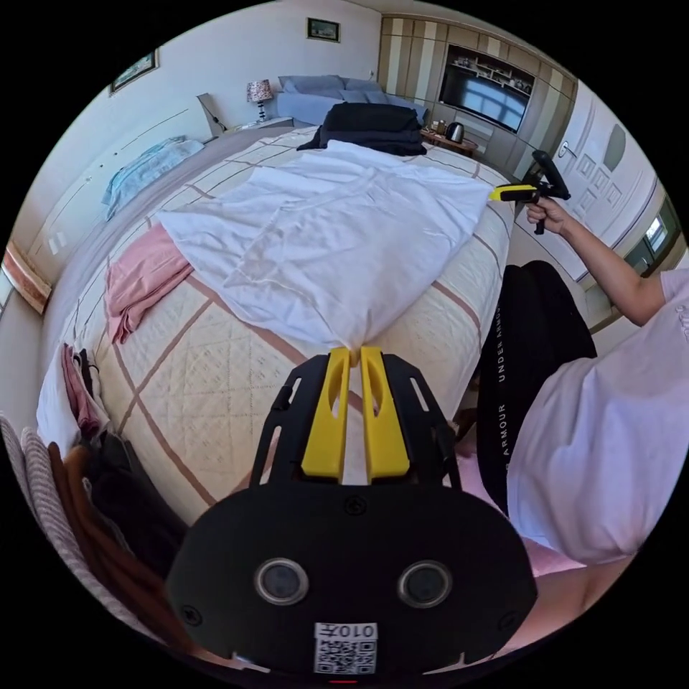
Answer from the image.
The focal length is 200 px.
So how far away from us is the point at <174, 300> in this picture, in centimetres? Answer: Its depth is about 21.8 centimetres.
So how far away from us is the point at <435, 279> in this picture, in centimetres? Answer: Its depth is about 22.9 centimetres.
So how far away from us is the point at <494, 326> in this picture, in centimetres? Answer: Its depth is about 34.7 centimetres.
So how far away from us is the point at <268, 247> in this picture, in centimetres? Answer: Its depth is about 22.9 centimetres.
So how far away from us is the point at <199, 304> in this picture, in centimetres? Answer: Its depth is about 21.3 centimetres.
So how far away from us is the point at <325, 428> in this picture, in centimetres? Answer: Its depth is about 7.5 centimetres.
